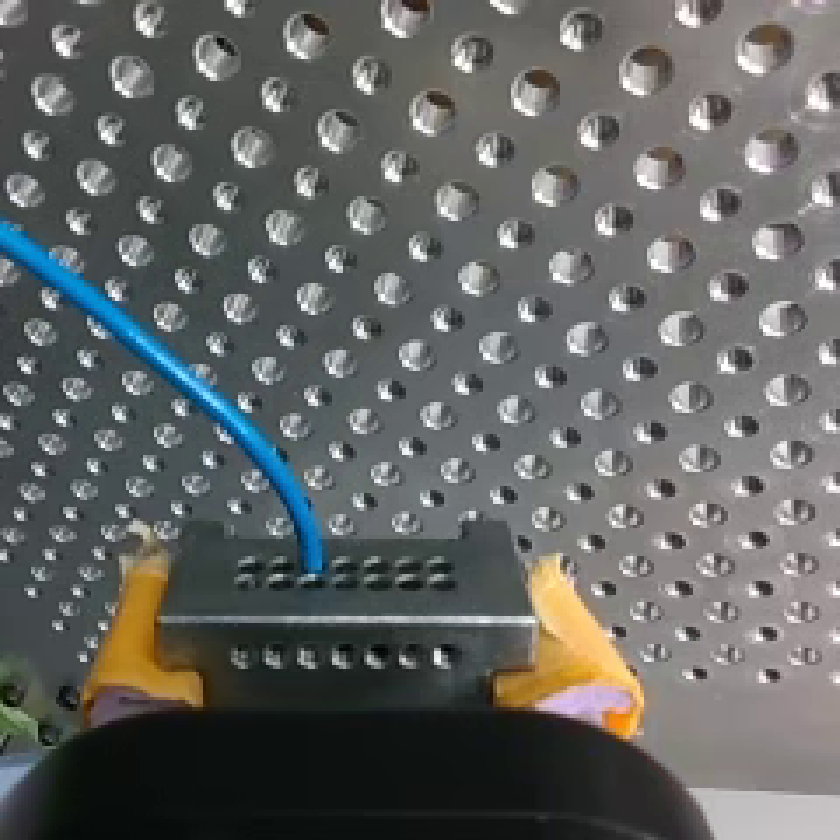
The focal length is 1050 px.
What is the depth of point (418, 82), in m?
0.205
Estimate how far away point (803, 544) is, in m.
0.268
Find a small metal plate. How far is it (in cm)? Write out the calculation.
Pixel: (386, 635)
Opposite edges: (162, 616), (533, 616)
Apparent span = 533 − 162 = 371 px
True span ≈ 3.9 cm
Depth = focal length × true span / apparent span = 1050 × 3.9 / 371 = 11.0 cm
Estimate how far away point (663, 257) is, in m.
0.220
